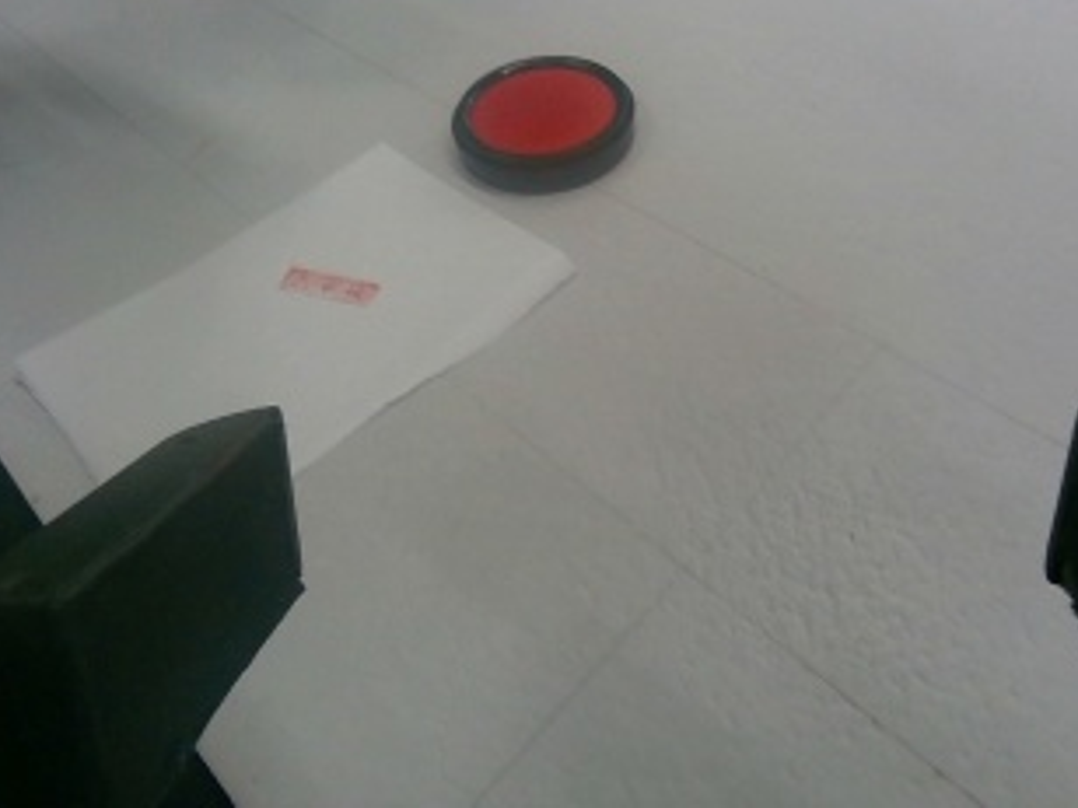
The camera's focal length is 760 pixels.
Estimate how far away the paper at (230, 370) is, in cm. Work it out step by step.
Actual span: about 14.9 cm
Edge pixels: (85, 456), (496, 216)
Span in pixels = sqrt((496 - 85)^2 + (456 - 216)^2) = 476 px
Distance from the camera = focal length * actual span / span in pixels = 760 * 14.9 / 476 = 23.8 cm
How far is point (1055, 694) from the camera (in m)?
0.165
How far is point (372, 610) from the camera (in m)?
0.190
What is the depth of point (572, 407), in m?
0.221
